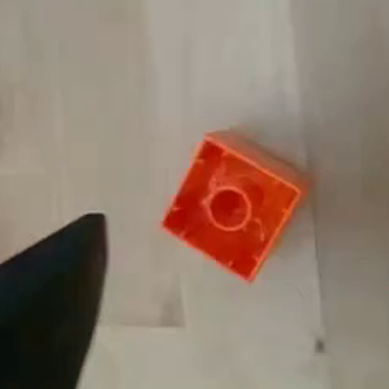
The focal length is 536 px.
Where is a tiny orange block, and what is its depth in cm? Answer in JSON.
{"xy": [233, 205], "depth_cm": 15.1}
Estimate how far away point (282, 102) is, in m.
0.166
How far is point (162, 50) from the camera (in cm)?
17.6
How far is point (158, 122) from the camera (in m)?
0.179
